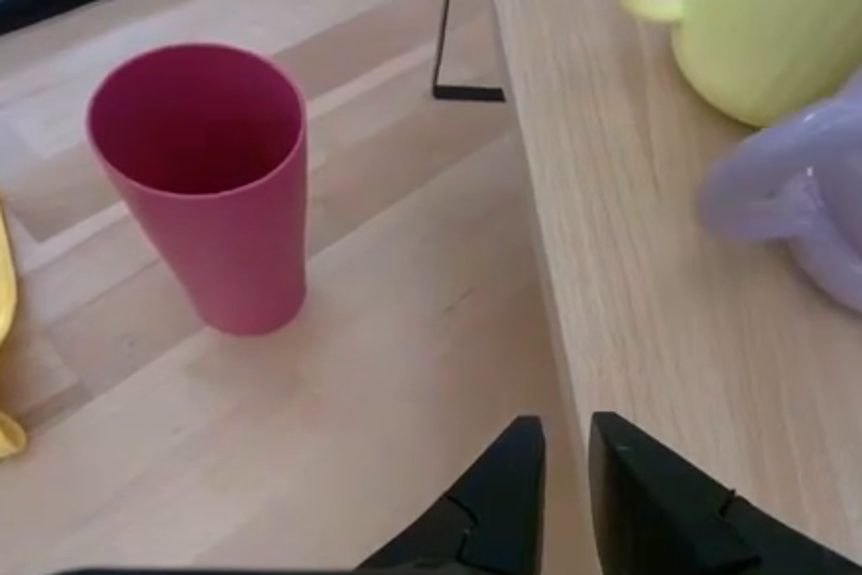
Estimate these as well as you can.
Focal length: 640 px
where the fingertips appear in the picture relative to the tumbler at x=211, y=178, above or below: below
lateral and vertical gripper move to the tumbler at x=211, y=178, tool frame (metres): left by 0.146, up by 0.020
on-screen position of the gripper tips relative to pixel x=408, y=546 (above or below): above
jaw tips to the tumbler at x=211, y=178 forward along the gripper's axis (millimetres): 216
